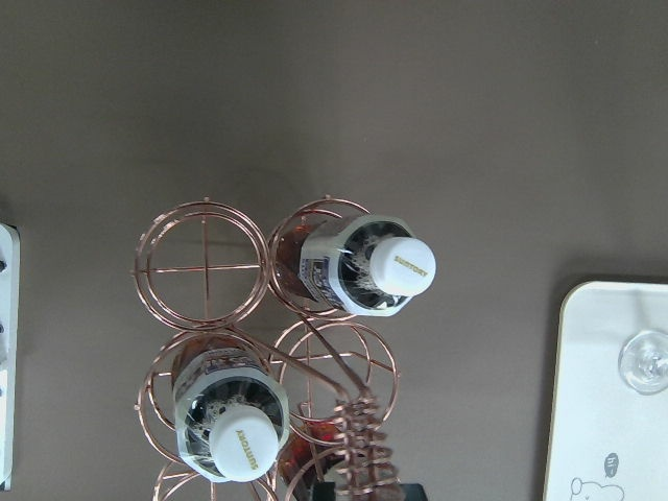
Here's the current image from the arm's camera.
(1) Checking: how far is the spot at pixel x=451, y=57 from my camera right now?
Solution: About 47.5 centimeters.
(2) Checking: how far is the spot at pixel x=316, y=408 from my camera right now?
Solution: About 49.2 centimeters.
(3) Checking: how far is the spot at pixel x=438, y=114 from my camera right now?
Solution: About 47.9 centimeters.
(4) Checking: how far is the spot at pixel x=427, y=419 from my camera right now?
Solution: About 50.3 centimeters.
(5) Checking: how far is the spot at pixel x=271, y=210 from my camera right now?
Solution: About 47.1 centimeters.
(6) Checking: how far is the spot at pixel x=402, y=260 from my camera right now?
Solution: About 26.2 centimeters.
